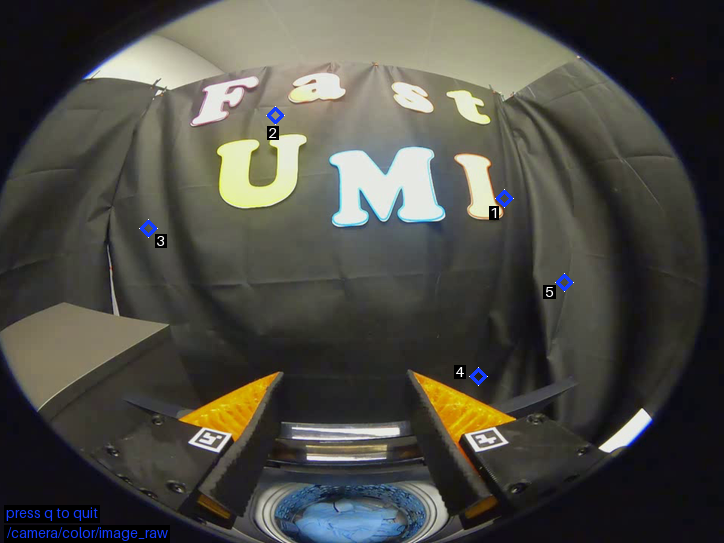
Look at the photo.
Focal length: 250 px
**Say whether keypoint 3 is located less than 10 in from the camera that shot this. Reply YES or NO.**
NO

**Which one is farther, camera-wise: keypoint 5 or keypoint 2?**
keypoint 2

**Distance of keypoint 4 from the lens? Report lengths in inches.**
33.9 in

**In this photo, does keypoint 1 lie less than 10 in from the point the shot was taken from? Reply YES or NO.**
NO

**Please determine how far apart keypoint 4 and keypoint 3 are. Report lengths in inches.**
56.8 in

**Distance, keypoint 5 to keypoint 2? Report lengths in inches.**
48.4 in

